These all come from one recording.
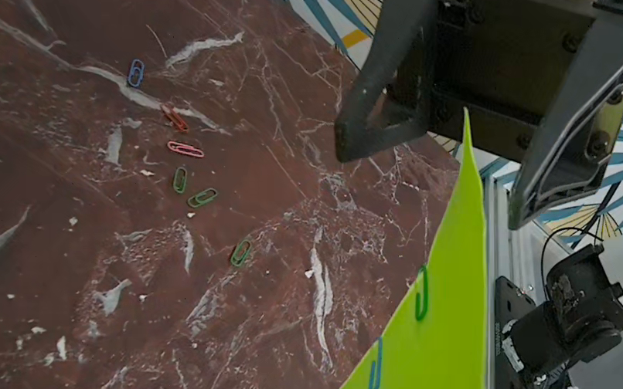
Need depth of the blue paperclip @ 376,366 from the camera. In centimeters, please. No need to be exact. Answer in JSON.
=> {"answer_cm": 15}
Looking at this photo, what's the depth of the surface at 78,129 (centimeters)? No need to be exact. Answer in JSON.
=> {"answer_cm": 42}
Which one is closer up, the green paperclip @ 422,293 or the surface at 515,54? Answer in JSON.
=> {"answer": "green paperclip @ 422,293"}
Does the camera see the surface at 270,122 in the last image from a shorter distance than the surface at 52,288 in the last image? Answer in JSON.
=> {"answer": false}
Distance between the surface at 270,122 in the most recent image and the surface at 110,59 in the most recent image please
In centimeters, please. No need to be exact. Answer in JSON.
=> {"answer_cm": 14}
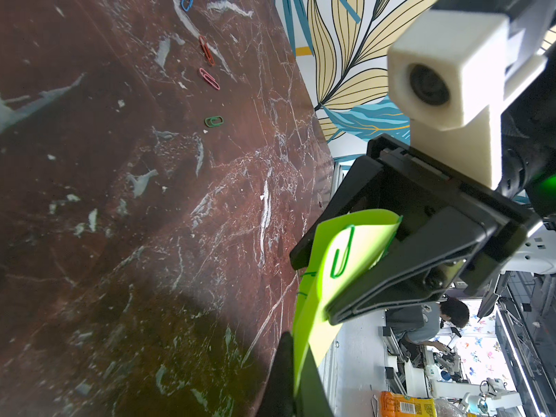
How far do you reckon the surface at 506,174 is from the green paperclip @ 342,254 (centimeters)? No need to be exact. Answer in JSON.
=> {"answer_cm": 13}
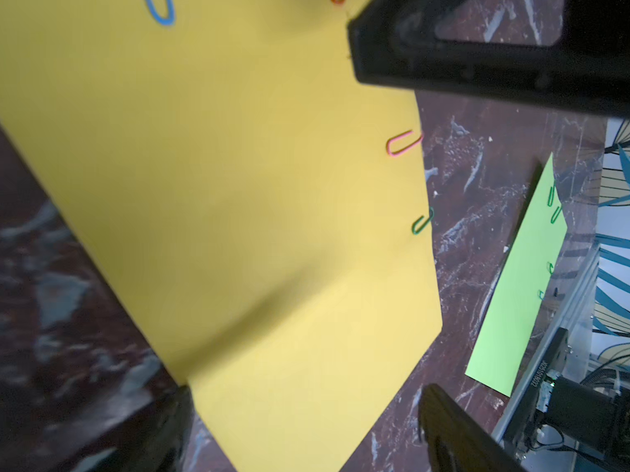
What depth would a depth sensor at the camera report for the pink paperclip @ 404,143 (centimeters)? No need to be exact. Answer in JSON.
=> {"answer_cm": 15}
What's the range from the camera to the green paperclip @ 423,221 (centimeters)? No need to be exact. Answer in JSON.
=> {"answer_cm": 17}
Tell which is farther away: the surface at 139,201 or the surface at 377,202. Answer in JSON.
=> {"answer": "surface at 377,202"}
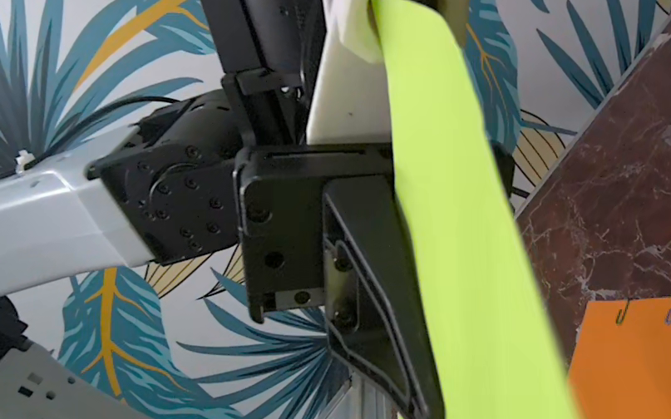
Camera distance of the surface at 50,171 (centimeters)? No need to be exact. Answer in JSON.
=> {"answer_cm": 32}
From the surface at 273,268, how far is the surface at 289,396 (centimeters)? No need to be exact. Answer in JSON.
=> {"answer_cm": 67}
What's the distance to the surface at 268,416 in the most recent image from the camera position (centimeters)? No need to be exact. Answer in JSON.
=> {"answer_cm": 86}
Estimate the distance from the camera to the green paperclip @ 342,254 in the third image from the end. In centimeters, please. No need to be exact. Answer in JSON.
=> {"answer_cm": 10}
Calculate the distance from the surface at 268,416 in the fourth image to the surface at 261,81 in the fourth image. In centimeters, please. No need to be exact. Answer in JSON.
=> {"answer_cm": 68}
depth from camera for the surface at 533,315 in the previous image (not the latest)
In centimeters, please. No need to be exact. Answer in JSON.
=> {"answer_cm": 34}
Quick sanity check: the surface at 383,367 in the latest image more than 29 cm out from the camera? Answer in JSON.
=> {"answer": false}
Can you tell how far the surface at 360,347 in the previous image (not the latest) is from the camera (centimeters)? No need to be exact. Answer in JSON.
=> {"answer_cm": 15}
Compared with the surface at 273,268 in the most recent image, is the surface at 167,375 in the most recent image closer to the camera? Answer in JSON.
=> {"answer": false}
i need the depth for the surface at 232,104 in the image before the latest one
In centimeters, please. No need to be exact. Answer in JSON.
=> {"answer_cm": 9}
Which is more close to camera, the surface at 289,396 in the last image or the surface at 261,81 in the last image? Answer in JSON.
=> {"answer": "surface at 261,81 in the last image"}
